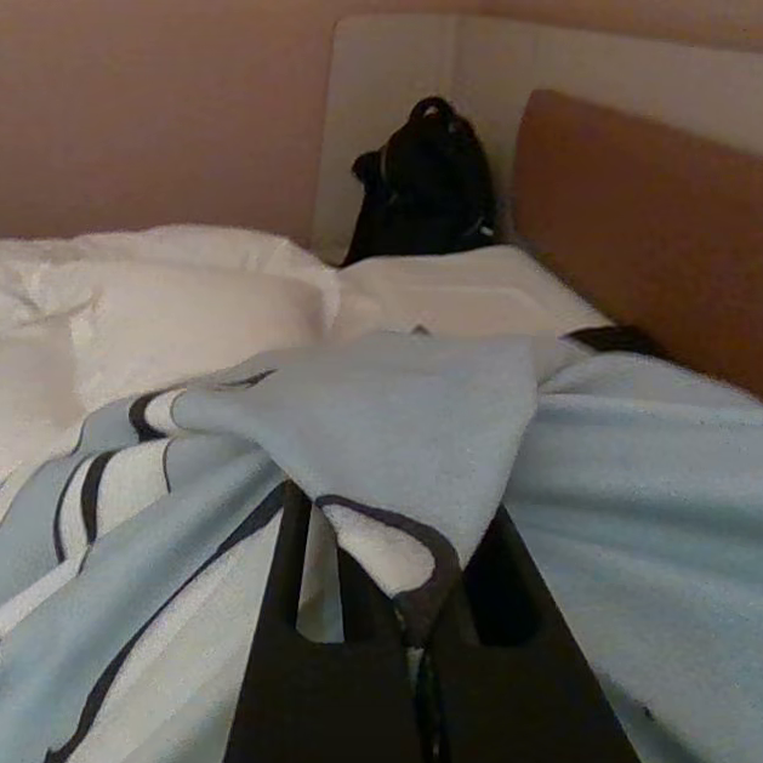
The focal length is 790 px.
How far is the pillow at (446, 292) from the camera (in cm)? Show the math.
Real size ≈ 41.8 cm
Edge pixels: (341, 295), (572, 290)
Apparent size = √((572 - 341)² + (295 - 290)²) = 231 px
Depth = focal length × real size / apparent size = 790 × 41.8 / 231 = 143.0 cm
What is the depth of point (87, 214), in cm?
208.1
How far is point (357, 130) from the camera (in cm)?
209.5
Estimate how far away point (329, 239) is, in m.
2.241
